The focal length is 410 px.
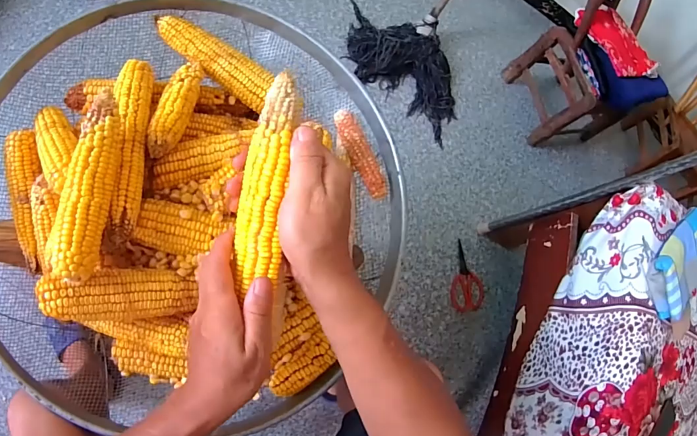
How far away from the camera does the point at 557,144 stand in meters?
1.27

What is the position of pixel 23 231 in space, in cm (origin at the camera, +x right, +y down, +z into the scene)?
(-35.2, 1.7, 34.2)

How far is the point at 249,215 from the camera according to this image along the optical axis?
317 millimetres

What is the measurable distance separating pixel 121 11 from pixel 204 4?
0.350ft

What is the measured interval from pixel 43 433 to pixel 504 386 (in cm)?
80.9

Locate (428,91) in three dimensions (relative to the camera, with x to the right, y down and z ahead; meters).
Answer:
(0.231, -0.343, 1.075)

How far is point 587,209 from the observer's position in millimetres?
769

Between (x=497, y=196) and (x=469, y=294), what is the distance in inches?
11.51

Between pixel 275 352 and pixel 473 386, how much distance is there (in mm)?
751

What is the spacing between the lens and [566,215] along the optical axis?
2.618 ft

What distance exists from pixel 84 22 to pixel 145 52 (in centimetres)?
53.0

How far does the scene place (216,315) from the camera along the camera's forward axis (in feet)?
0.96

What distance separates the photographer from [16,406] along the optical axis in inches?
10.22

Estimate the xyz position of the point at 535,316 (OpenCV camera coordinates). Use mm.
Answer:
(392, 198, 758)

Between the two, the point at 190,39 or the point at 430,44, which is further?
the point at 430,44

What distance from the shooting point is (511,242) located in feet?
3.57

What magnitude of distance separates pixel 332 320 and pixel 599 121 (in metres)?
1.36

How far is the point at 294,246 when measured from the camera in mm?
304

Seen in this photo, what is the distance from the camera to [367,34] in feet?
3.40
